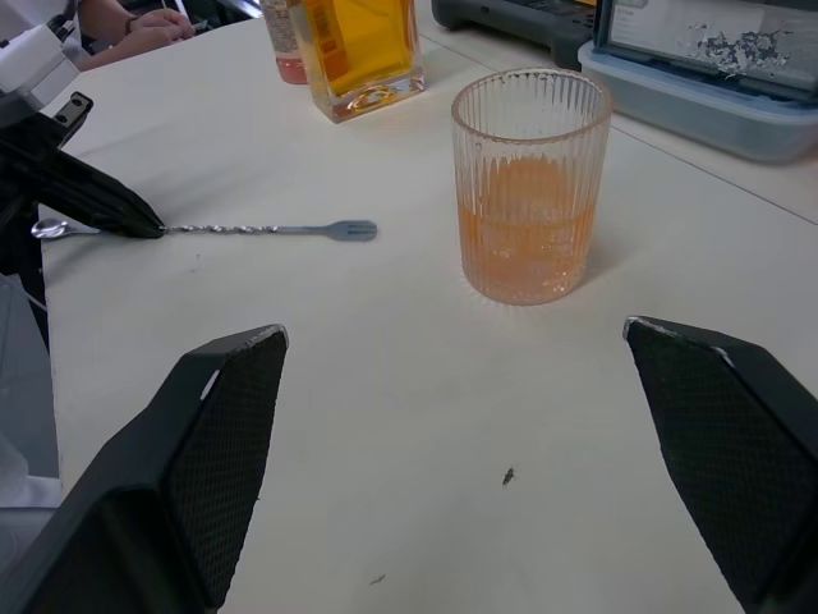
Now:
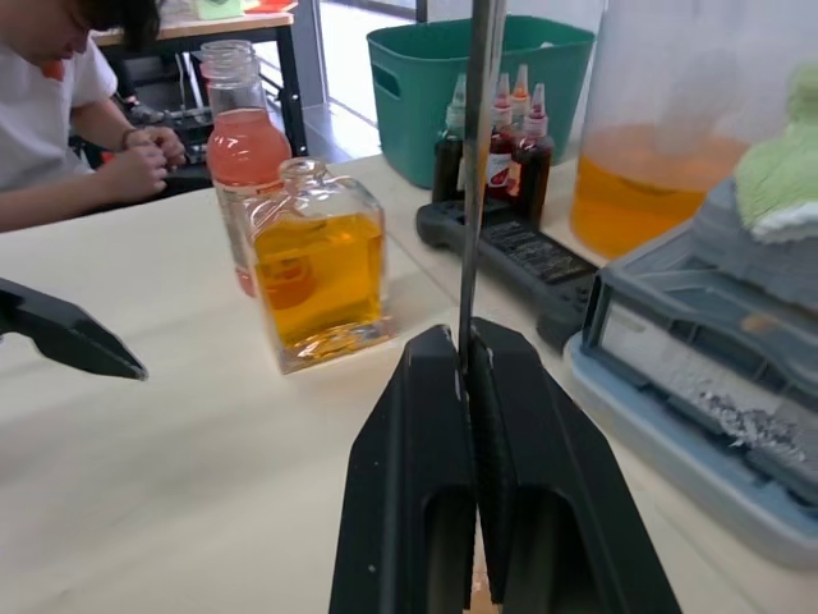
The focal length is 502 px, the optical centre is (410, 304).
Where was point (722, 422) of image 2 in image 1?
[718, 63]
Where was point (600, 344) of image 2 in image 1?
[609, 40]
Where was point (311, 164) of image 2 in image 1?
out of view
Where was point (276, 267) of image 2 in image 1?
[320, 5]
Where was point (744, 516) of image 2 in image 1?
[738, 129]
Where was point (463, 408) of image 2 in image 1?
on the gripper
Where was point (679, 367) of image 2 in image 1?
[678, 25]
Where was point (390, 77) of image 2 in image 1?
out of view
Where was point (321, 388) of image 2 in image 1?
[371, 126]
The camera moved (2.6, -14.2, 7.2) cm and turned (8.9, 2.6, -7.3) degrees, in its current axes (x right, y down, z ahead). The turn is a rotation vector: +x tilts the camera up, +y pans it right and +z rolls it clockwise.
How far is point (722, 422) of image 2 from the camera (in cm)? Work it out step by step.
In image 1: (718, 63)
Lens distortion: small
Corrected for the turn = (718, 63) rotated by (-8.9, -2.6, 7.3) degrees = (693, 193)
Parallax in y = 193 − 422 = -229 px
Pixels from centre = 193 − 304 = -111 px
Depth = (focal length × move down − pixels from centre × move ahead) ÷ parallax = (502 × (-14.2) − (-111) × 7.2) ÷ (-229) = (-7128.4 − (-799.2)) ÷ (-229) = -6329.2 ÷ (-229) = 27.6 cm
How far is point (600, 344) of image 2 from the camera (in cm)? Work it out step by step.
In image 1: (609, 40)
Lens distortion: small
Corrected for the turn = (609, 40) rotated by (-8.9, -2.6, 7.3) degrees = (597, 159)
Parallax in y = 159 − 344 = -185 px
Pixels from centre = 159 − 304 = -145 px
Depth = (focal length × move down − pixels from centre × move ahead) ÷ parallax = (502 × (-14.2) − (-145) × 7.2) ÷ (-185) = (-7128.4 − (-1044)) ÷ (-185) = -6084.4 ÷ (-185) = 32.9 cm
